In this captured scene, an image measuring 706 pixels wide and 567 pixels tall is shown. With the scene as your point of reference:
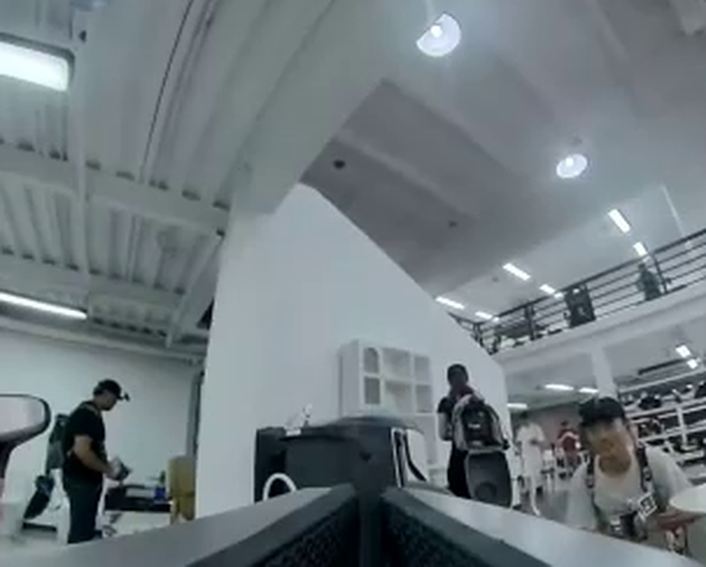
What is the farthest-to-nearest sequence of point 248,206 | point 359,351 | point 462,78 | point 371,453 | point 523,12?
point 462,78
point 523,12
point 359,351
point 248,206
point 371,453

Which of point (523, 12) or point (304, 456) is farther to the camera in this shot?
point (523, 12)

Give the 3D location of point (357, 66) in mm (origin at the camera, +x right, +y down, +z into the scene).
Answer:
(12, -882, 1312)

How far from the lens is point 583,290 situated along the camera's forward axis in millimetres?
5402

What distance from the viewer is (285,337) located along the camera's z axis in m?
2.681

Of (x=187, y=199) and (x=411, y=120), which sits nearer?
(x=187, y=199)

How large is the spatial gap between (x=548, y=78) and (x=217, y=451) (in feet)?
18.919

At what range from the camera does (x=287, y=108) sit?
1584 millimetres

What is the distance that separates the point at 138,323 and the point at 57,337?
38.70 inches

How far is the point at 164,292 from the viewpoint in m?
3.360

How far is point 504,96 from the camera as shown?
4641 mm

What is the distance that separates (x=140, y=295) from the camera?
10.528 ft

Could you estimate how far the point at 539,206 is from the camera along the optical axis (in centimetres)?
596.9

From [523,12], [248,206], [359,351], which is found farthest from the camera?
[523,12]

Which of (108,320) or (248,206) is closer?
(248,206)

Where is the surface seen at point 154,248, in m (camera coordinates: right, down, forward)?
(-1.673, -0.310, 2.764)

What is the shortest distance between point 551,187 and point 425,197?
7.663 ft

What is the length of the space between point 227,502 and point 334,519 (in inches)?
67.02

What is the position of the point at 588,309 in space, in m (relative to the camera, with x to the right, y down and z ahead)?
(3.990, 0.392, 5.224)

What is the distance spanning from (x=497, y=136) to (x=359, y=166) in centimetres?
233.2

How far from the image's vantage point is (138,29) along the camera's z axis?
1.227 metres

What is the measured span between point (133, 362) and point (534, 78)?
6.539 m

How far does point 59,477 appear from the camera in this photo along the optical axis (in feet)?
6.298
